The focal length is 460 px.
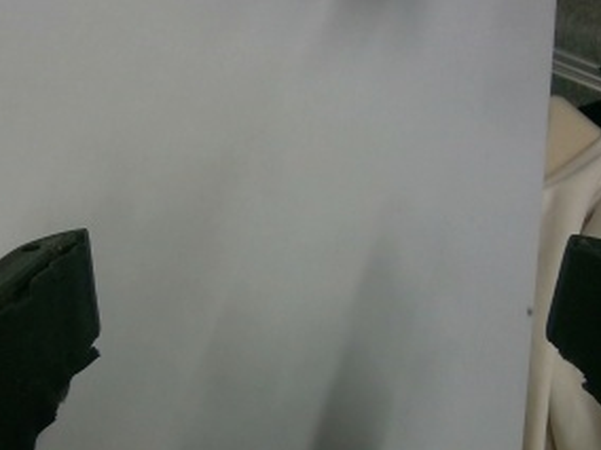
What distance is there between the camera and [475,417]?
0.148 metres

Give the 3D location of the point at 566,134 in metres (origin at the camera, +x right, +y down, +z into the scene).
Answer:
(0.165, -0.057, 0.293)

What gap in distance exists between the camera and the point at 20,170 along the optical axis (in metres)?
0.156

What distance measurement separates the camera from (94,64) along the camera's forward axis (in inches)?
7.17

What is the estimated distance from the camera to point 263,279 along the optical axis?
0.155 m

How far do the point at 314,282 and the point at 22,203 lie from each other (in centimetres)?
10.2

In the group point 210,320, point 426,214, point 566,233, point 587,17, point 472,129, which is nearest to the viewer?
point 210,320

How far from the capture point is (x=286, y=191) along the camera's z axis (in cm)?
17.2

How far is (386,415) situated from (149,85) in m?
0.150

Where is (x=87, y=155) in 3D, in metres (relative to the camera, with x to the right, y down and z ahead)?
(-0.077, -0.025, 0.163)

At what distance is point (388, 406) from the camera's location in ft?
0.472

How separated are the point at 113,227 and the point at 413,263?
0.106 meters

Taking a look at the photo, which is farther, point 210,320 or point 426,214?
point 426,214

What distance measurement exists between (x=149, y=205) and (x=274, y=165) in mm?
49

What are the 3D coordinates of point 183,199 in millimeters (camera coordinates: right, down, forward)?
(-42, -9, 162)

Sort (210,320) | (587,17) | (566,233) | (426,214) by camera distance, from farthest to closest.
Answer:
(587,17) → (566,233) → (426,214) → (210,320)

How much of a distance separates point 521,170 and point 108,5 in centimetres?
19.1

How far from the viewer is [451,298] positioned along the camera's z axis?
0.165 m

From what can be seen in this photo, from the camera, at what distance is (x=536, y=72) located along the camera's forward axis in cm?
22.7

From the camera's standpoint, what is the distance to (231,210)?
16.4cm

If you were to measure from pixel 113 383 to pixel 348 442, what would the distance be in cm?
7.2

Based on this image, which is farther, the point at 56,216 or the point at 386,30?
the point at 386,30

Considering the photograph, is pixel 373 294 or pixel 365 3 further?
pixel 365 3
